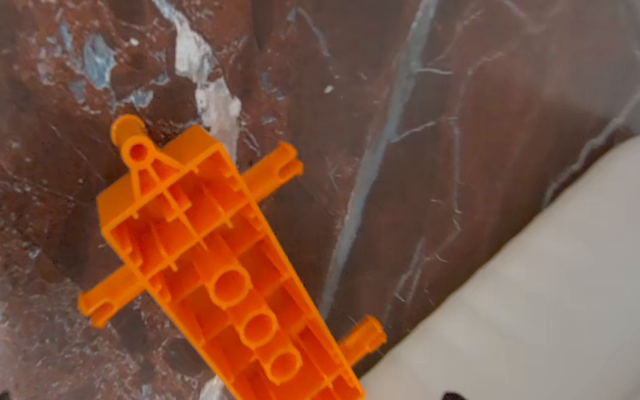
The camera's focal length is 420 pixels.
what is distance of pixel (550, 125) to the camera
7.2 inches

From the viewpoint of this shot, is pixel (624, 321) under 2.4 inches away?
no

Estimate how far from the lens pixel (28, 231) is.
3.7 inches

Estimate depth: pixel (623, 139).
8.2 inches

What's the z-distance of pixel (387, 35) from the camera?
5.2 inches

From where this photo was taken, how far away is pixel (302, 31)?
4.6 inches

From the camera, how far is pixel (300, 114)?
4.9 inches

